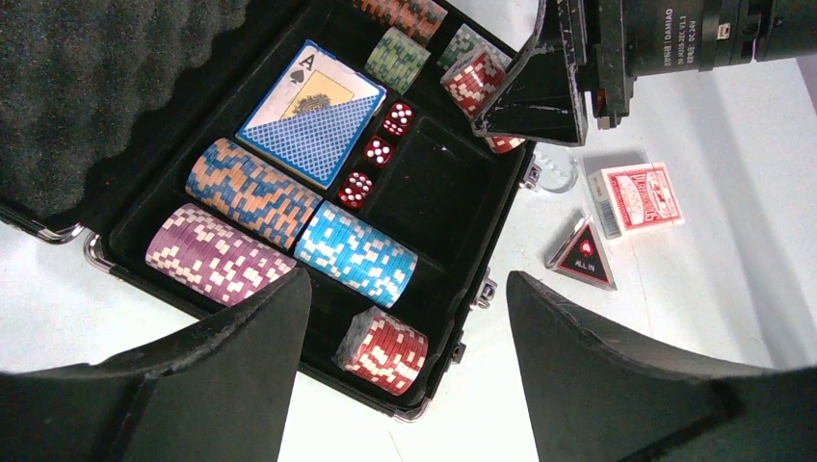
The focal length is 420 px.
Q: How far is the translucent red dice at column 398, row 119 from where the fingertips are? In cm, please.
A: 18.1
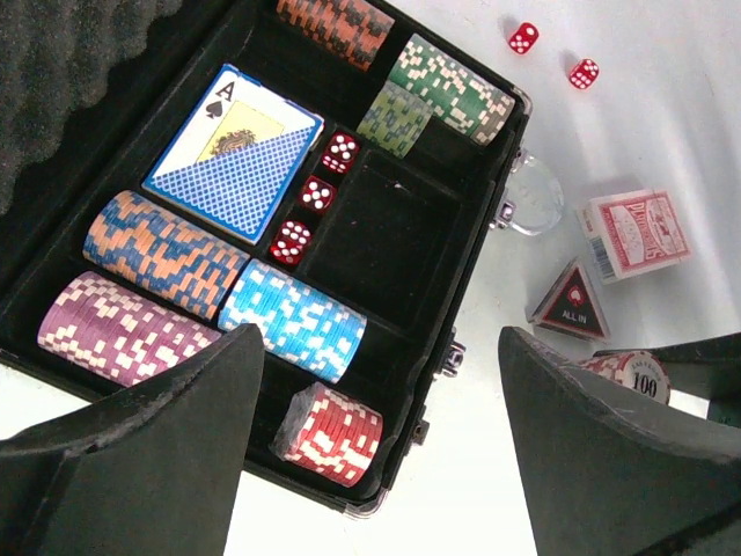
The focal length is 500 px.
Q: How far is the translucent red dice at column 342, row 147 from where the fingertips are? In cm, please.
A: 18.3
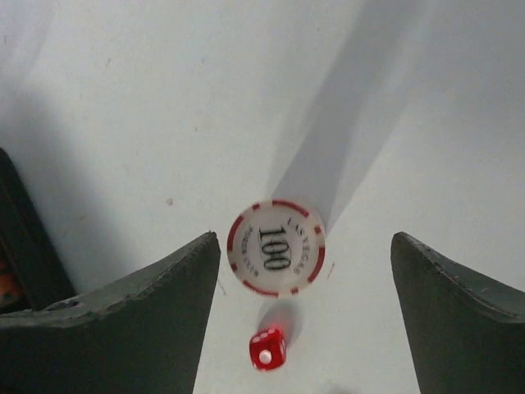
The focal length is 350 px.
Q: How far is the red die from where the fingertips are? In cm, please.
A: 8.3
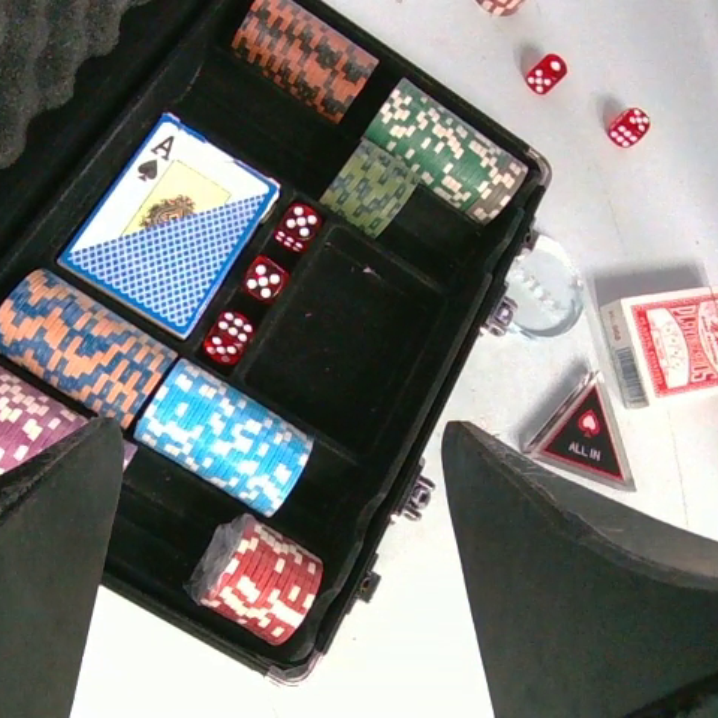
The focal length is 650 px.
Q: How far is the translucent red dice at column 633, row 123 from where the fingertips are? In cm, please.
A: 38.1
